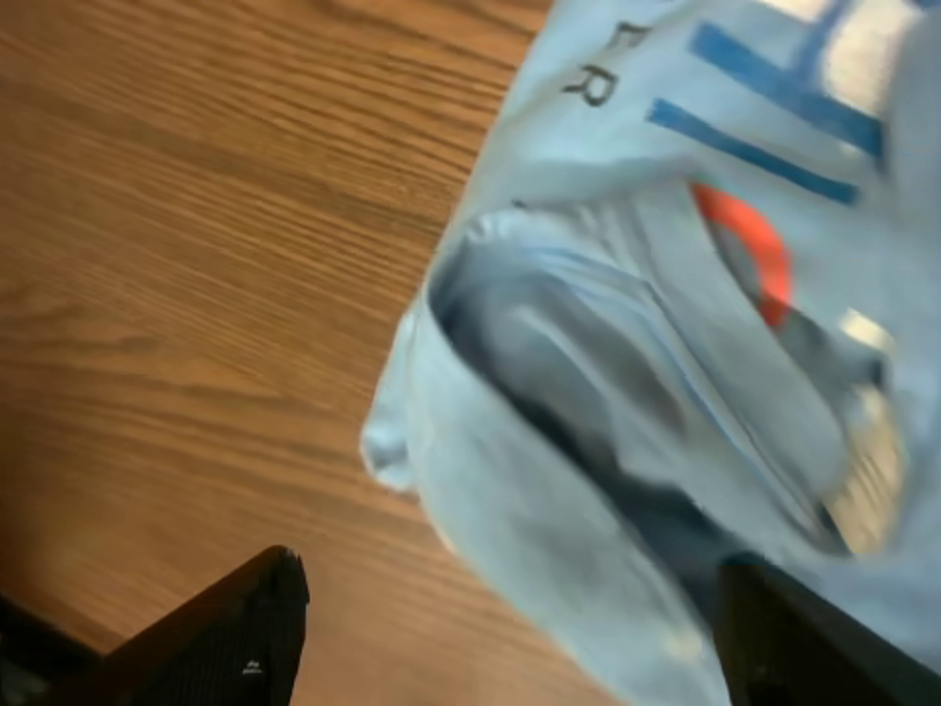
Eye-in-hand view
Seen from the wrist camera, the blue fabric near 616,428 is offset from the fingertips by 27 mm right.
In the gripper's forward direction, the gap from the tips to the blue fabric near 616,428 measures 68 mm.
